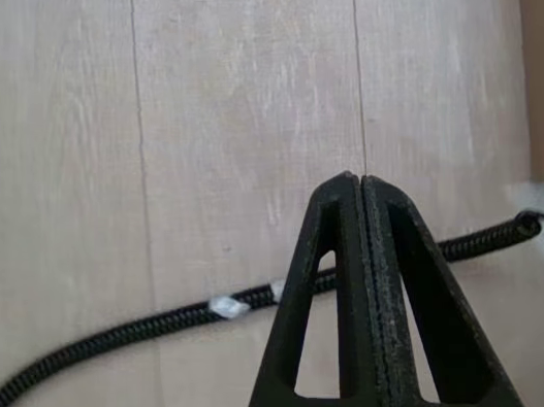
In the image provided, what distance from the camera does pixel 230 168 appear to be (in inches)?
24.55

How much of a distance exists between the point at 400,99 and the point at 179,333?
29.7 cm

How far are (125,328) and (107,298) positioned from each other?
0.115ft

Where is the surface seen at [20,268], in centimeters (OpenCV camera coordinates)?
(-23.5, 6.1, 63.1)

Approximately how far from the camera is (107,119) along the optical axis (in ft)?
2.068

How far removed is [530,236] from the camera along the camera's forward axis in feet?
1.733

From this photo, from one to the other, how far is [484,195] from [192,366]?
0.312 metres

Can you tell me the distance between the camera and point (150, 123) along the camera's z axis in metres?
0.628

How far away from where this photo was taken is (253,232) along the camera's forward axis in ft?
2.036

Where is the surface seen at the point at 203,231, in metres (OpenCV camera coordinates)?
(-0.064, 0.026, 0.623)

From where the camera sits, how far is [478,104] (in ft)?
2.009

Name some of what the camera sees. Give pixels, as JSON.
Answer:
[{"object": "coiled black cable", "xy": [259, 300]}]

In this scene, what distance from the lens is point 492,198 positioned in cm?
60.9

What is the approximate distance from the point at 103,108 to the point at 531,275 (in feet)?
1.387

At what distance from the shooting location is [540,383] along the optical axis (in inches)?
23.49
